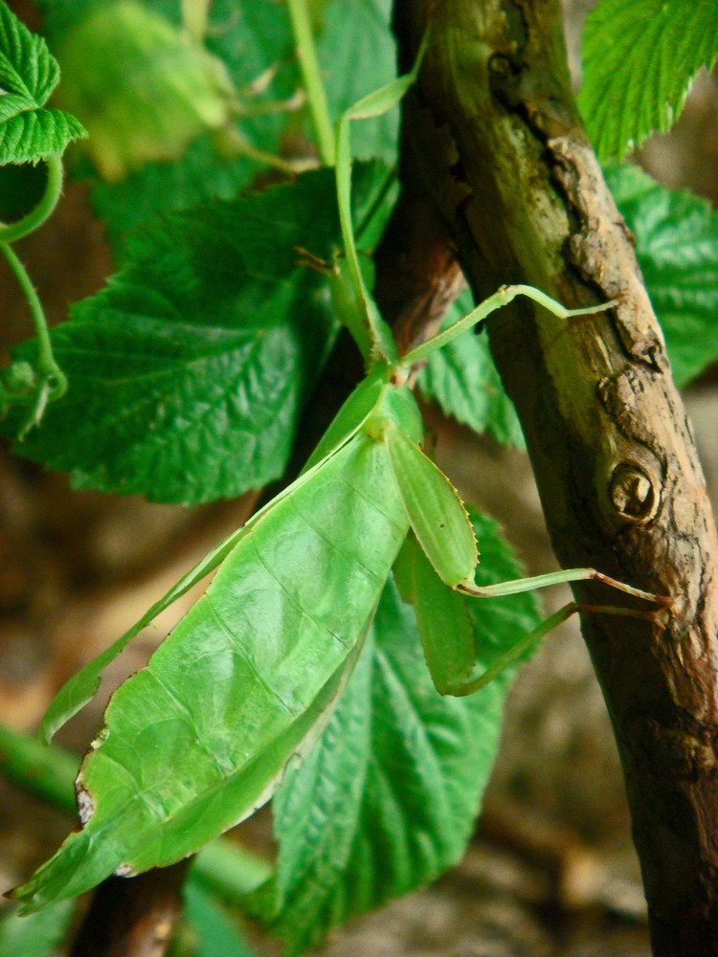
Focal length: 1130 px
**Looking at the picture, what's the actual width of the leaf insect at (289, 612)?
(A) 2.2 cm (B) 3.6 cm**
B

**Sanity check: how long is the leaf insect at (289, 612) really?
(A) 15.4 cm (B) 9.7 cm (C) 6.1 cm**
B

**Estimate the distance between the camera and the leaf insect at (289, 612).
(A) 31.0 cm (B) 6.5 cm (C) 14.2 cm (D) 67.8 cm**
C

**depth from camera for the knot on branch at (634, 493)
(A) 12.9 cm (B) 21.5 cm**
A

